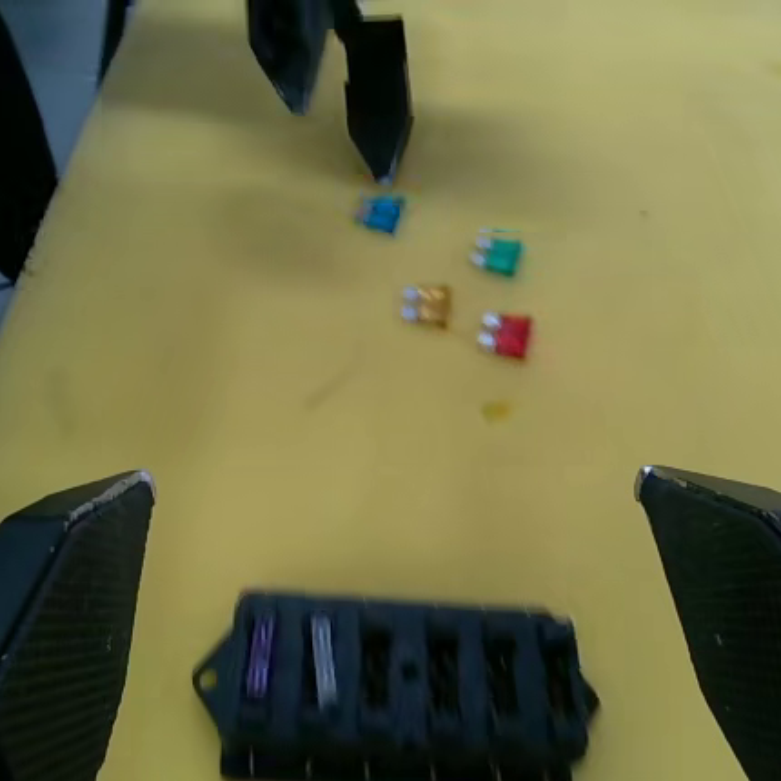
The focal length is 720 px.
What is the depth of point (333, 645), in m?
0.177
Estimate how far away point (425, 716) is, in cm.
16.9
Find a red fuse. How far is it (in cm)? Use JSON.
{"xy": [505, 335], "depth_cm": 27.3}
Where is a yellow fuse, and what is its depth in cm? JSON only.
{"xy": [425, 300], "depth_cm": 28.1}
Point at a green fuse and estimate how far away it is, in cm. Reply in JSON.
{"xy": [498, 253], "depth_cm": 29.6}
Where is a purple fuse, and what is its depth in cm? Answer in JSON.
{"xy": [264, 631], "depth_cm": 18.0}
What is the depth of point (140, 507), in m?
0.099
